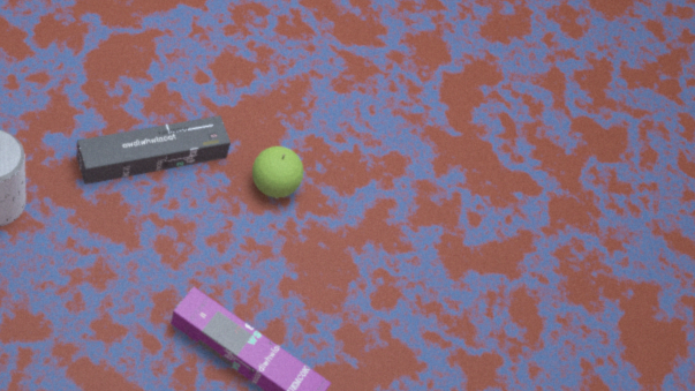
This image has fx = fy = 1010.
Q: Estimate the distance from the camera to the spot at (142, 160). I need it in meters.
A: It's about 1.27m away.
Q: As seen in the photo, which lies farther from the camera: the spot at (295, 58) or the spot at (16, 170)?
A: I think the spot at (295, 58).
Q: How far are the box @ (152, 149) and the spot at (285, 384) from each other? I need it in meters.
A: My estimate is 0.35m.
